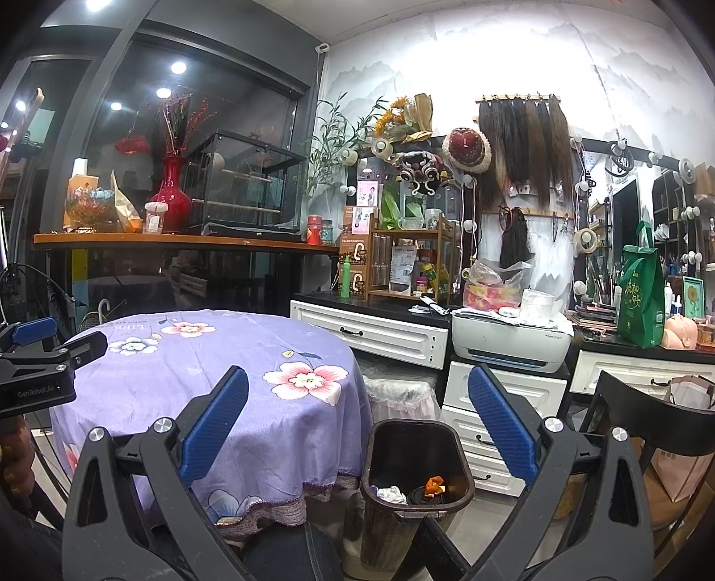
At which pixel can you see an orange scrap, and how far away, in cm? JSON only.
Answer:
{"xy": [435, 486], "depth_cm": 48.1}

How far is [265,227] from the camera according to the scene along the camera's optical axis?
1.30 metres

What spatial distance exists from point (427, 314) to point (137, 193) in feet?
5.38

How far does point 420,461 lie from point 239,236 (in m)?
1.13

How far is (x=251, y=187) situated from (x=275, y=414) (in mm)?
1302

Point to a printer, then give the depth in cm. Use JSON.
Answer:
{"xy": [510, 342], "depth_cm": 73.9}

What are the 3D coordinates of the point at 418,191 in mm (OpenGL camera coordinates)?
(299, 478, -1274)

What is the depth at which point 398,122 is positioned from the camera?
1.29 metres

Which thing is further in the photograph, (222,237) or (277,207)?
(277,207)

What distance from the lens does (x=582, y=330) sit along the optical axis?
0.70 metres

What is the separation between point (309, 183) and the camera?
5.590ft

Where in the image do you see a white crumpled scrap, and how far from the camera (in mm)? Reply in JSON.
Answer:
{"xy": [391, 494], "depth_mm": 549}

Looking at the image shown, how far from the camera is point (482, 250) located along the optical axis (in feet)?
3.86

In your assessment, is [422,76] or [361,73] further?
[361,73]

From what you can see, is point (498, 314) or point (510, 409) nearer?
point (510, 409)

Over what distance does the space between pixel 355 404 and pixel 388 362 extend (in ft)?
2.43

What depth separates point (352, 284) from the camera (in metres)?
1.44

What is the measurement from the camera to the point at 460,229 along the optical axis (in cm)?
116.4

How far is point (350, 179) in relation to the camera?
154.8cm

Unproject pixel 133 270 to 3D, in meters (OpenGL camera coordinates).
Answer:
(-1.586, 0.130, -1.456)
